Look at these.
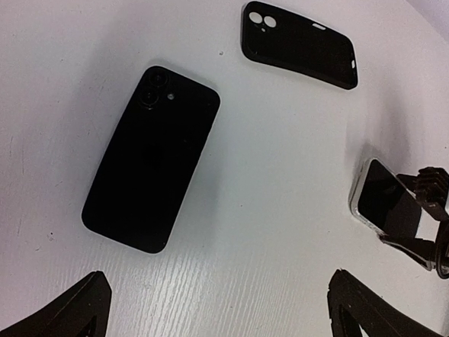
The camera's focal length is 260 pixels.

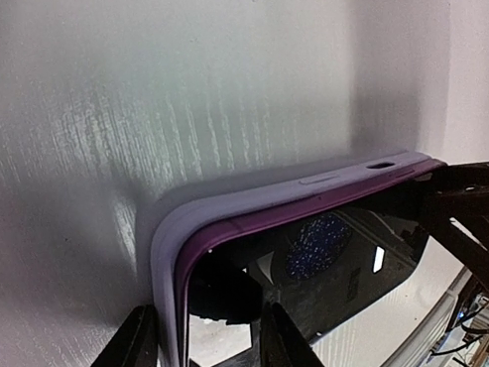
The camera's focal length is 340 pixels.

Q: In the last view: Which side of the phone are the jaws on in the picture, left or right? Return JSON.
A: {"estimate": "left"}
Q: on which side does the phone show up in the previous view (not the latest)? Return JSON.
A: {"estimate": "left"}
